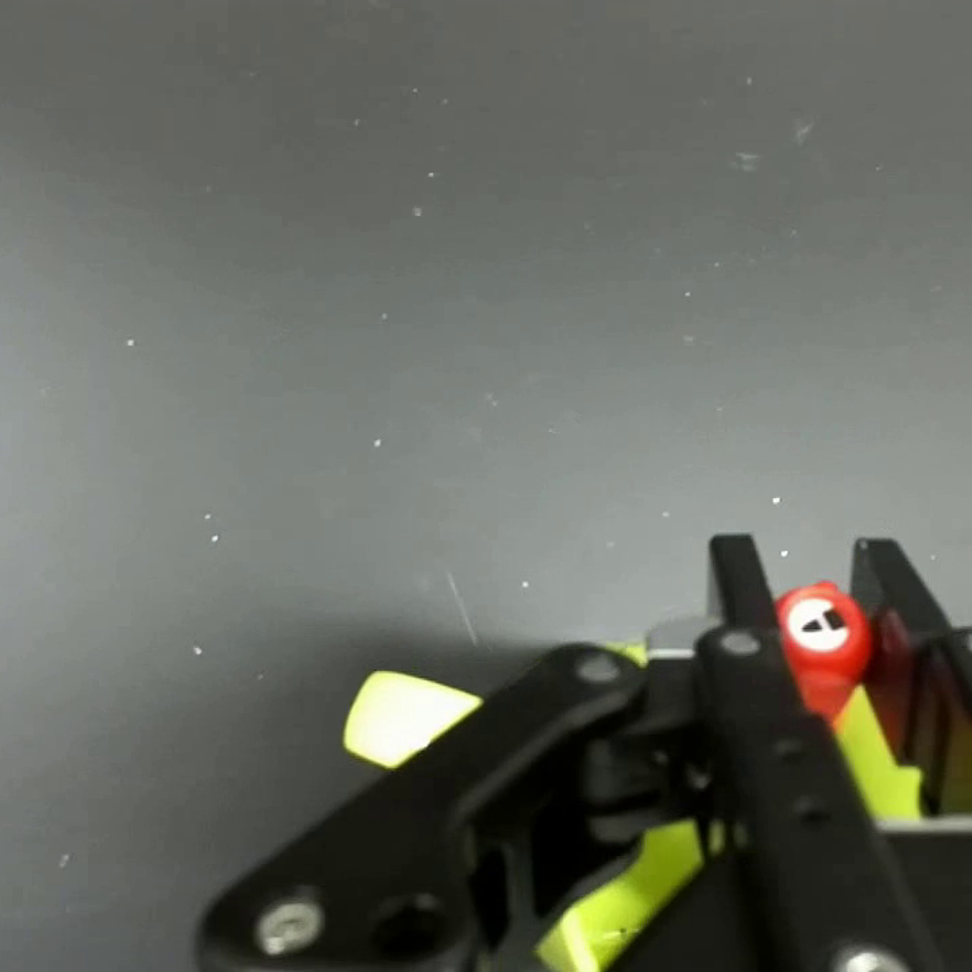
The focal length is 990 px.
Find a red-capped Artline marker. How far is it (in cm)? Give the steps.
Location: (822, 623)
Edges: (805, 586), (849, 695)
Size in pixels = sqrt((849 - 805)^2 + (695 - 586)^2) = 118 px
True size ≈ 1.8 cm
Distance = focal length * true size / size in pixels = 990 * 1.8 / 118 = 15.1 cm
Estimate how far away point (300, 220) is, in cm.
27.7
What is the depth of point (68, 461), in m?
0.25
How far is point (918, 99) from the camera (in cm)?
37.2
